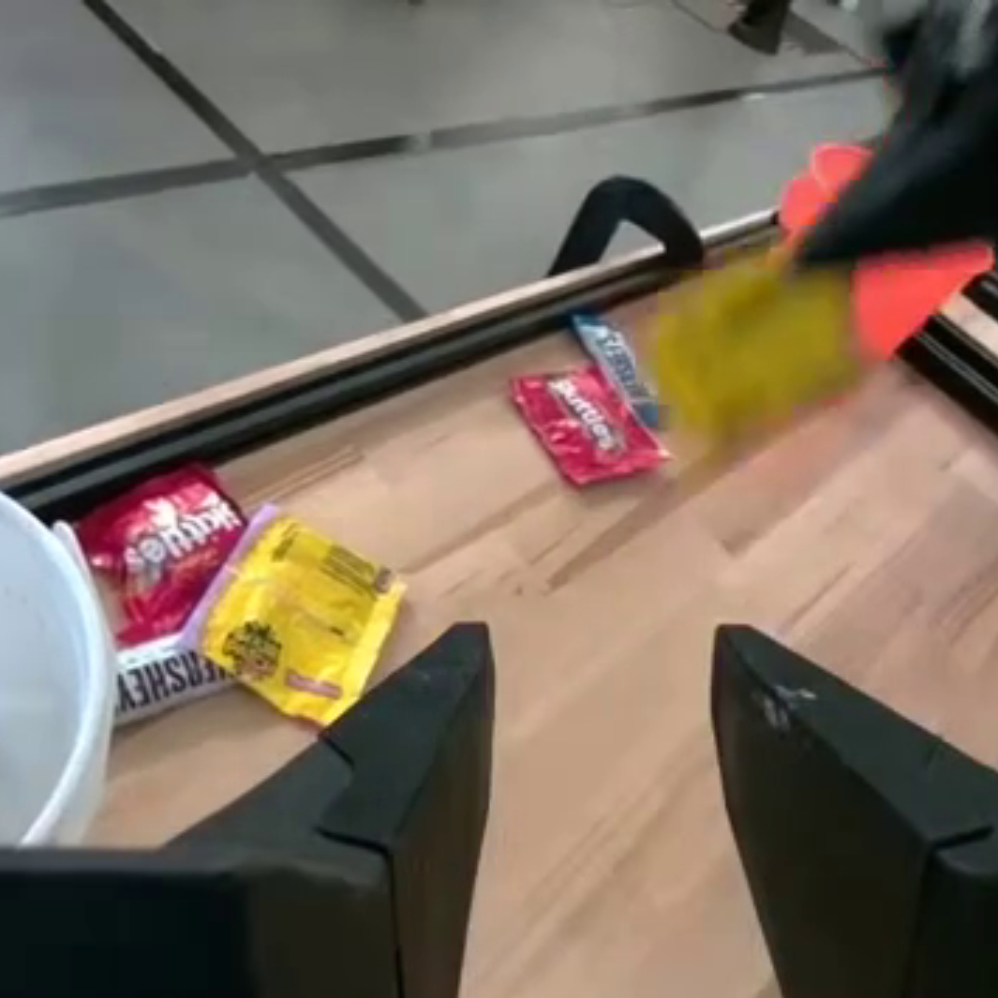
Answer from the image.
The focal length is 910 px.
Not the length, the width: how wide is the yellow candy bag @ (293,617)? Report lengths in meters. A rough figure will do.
0.07 meters
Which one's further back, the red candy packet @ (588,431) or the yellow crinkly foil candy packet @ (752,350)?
the red candy packet
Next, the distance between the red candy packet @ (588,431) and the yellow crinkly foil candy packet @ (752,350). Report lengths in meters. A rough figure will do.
0.23 meters
